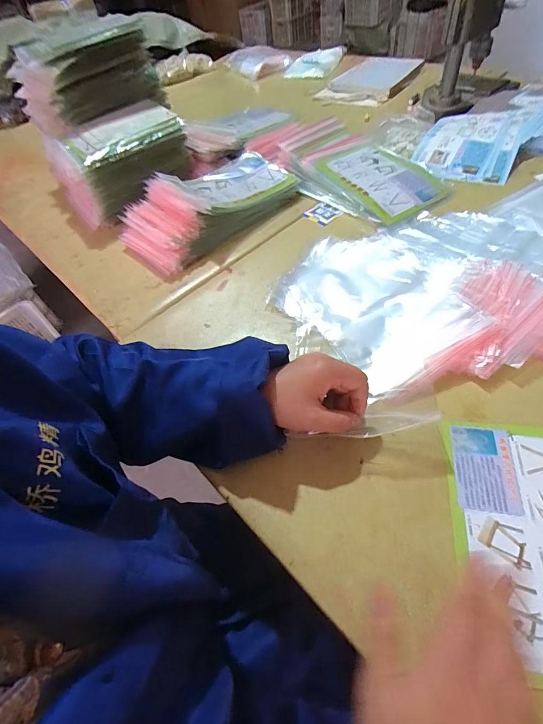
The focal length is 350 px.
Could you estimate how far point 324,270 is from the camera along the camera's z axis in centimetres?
53.6

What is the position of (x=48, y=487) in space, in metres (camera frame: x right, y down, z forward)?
(-0.145, 0.082, 0.226)

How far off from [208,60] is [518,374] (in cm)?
146.5

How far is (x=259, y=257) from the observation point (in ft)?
1.897

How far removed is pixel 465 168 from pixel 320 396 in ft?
1.939

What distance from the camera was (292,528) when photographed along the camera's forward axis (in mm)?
334

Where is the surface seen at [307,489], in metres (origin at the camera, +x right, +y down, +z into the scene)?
(0.037, 0.129, 0.354)

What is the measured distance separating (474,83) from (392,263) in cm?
63.9

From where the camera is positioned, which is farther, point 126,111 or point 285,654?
point 126,111

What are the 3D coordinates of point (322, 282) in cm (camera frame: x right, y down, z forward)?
(7.5, -11.8, 51.7)

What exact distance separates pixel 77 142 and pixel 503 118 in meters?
0.833

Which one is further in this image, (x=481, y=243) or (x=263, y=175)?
(x=263, y=175)

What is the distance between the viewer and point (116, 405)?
1.154 ft

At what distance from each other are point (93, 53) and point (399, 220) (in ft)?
2.090

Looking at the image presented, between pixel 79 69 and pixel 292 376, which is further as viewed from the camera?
pixel 79 69

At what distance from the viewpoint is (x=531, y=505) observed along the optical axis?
318mm

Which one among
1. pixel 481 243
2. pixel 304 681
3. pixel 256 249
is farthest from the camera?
pixel 256 249

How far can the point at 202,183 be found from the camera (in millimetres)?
667

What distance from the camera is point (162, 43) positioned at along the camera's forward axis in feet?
3.986

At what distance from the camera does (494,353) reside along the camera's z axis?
39.5 cm

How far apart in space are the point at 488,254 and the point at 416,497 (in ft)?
1.199

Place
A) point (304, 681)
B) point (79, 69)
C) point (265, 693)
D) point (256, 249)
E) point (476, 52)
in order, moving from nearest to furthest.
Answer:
point (265, 693)
point (304, 681)
point (256, 249)
point (79, 69)
point (476, 52)

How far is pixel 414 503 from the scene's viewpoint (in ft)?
1.095
